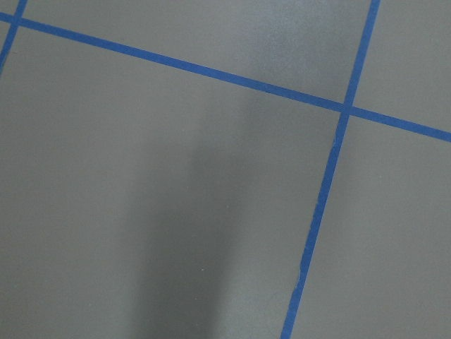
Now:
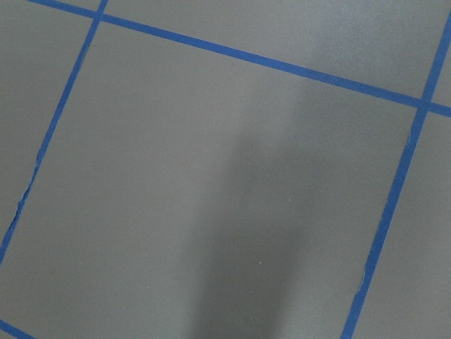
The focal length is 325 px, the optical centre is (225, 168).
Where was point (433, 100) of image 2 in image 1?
[354, 104]
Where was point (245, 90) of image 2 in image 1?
[178, 98]
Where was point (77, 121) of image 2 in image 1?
out of view
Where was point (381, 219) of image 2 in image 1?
[312, 219]
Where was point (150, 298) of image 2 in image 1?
[91, 316]
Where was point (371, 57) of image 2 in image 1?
[297, 64]
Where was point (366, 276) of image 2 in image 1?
[301, 274]
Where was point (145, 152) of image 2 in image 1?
[77, 165]
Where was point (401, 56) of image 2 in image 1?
[324, 62]
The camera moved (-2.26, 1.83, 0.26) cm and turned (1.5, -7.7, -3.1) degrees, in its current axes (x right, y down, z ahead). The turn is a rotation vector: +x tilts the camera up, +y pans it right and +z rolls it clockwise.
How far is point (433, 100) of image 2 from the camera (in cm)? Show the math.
Match in image 1: (354, 104)
Lens distortion: small
Corrected for the turn = (354, 104) rotated by (-1.5, 7.7, 3.1) degrees = (410, 118)
Parallax in x = 410 - 433 = -23 px
Pixels from centre = 410 - 225 = 185 px
Depth = (focal length · move right - pixels from centre · move ahead) / parallax = (325 · (-2.26) - 185 · 0.26) / (-23) = (-734.5 - 48.1) / (-23) = -782.6 / (-23) = 34.0 cm
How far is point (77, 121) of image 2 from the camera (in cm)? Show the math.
Match in image 1: out of view, so can't triangulate
Estimated depth ≈ 40.8 cm
